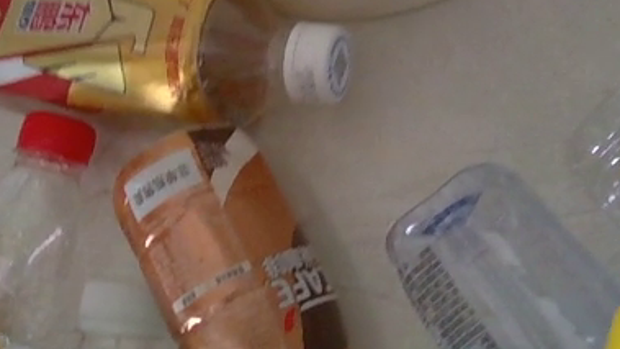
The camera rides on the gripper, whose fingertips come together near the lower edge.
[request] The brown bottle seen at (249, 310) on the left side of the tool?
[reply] Yes
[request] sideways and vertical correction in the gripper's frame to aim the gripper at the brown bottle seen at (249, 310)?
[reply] Move 15 mm to the left and 76 mm down.
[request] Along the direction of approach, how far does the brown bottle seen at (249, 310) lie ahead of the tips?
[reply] About 84 mm along the axis.
